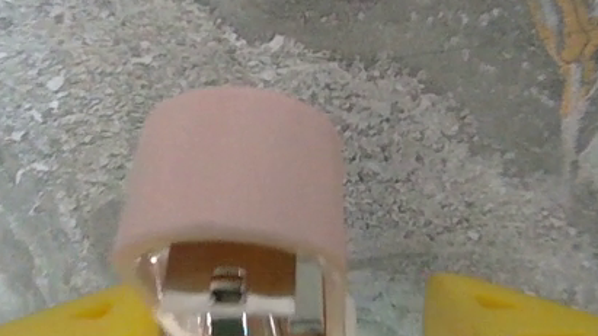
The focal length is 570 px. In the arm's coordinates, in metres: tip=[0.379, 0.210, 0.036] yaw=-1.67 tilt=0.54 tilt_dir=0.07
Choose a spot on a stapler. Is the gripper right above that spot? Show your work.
Stapler: at (236, 177)
Where the gripper would land: (293, 305)
Gap right in the picture: about 0.000 m
Gap up in the picture: about 0.024 m
Picture right, in the arm's axes = (cos(yaw), sin(yaw)) = (cos(-1.67), sin(-1.67)) = (-0.099, -0.995)
Picture up, in the arm's axes = (-sin(yaw), cos(yaw)) = (0.995, -0.099)
Move = gap right * picture right + gap up * picture up = 0.000 * (-0.099, -0.995) + 0.024 * (0.995, -0.099) = (0.024, -0.002) m
Goal = tip + move = (0.379, 0.210) + (0.024, -0.002) = (0.403, 0.208) m
Length of the move = sqrt(0.024^2 + (-0.002)^2) = 0.024 m
Lined up (within 0.02 m)? 0.024 >= 0.02, so no
